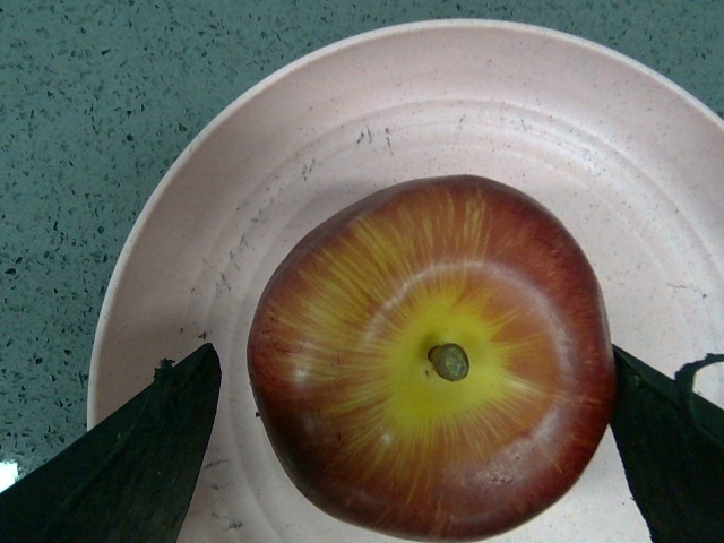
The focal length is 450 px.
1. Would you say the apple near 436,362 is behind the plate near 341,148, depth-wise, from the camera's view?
Nope.
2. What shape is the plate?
Round, with a raised rim
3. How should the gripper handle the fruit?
Close on its sides gently and evenly so it doesn't slip or get marked.
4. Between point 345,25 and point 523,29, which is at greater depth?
Point 345,25.
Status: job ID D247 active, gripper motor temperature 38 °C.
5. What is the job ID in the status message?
The job ID is D247.
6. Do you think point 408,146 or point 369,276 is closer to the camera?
Point 369,276.
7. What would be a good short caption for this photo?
Apple between two dark gripper fingers
